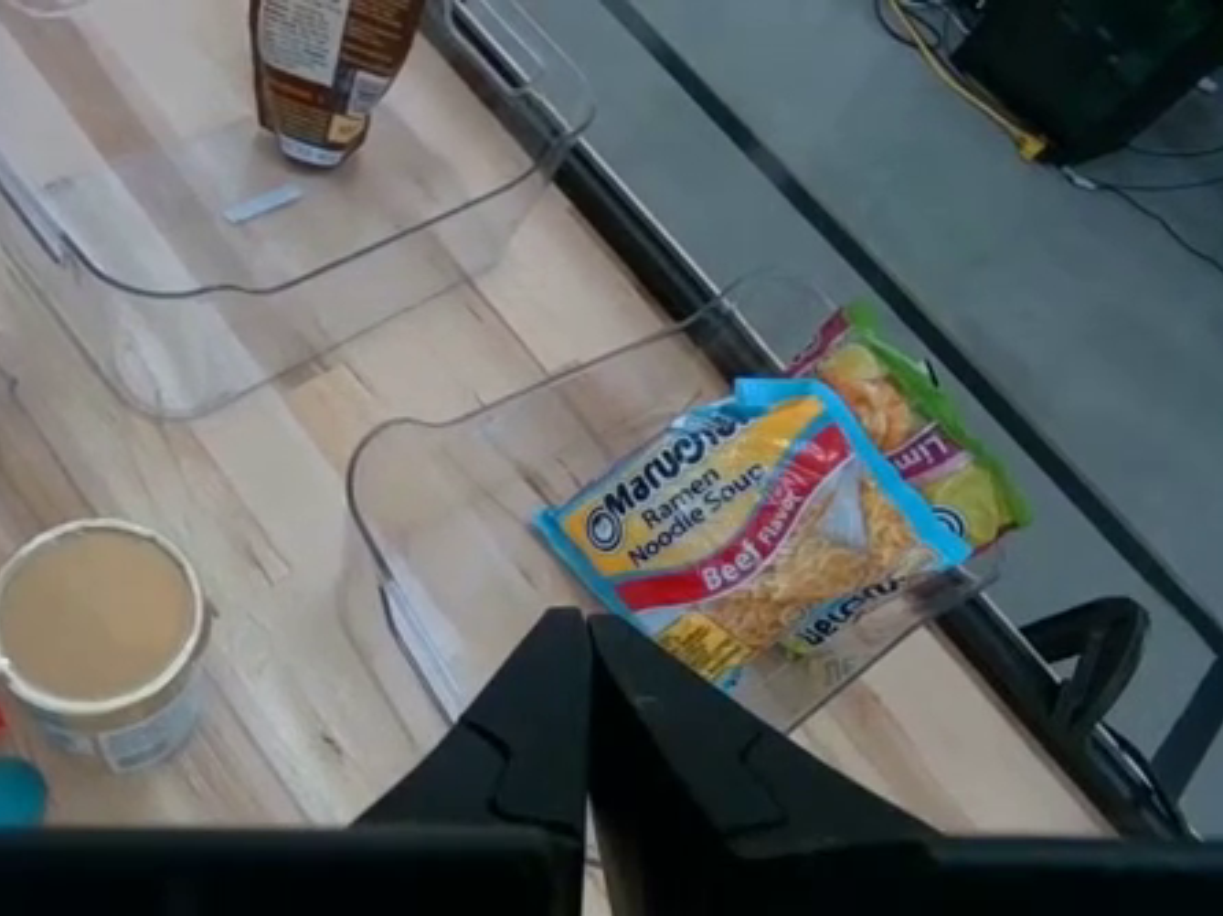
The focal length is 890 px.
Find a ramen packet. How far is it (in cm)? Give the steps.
Pixel: (758, 516)
Edges: (672, 422), (808, 618)
Apparent size = √((808 - 672)² + (618 - 422)²) = 239 px
Physical size ≈ 9.9 cm
Depth = focal length · physical size / apparent size = 890 · 9.9 / 239 = 36.9 cm
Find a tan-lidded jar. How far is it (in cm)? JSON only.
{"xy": [94, 612], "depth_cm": 25.2}
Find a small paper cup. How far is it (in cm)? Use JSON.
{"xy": [130, 728], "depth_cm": 26.1}
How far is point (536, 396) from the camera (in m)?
0.468
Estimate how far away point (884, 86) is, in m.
2.430
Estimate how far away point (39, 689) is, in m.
0.237
